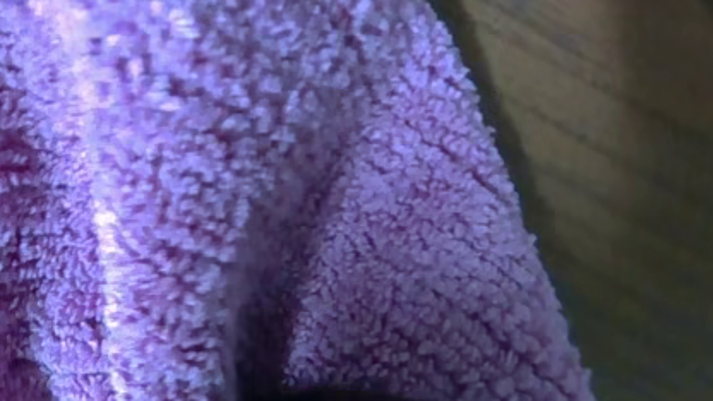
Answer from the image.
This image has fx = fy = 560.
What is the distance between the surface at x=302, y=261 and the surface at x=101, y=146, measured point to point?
3.6 centimeters.
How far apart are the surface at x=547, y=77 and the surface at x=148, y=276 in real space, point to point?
6.8 centimeters.
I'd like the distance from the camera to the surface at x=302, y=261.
8.9 centimeters.
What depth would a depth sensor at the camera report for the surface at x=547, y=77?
9.0 centimeters.
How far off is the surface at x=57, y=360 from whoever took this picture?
9.3 centimeters.
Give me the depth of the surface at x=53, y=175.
8.7 centimeters.
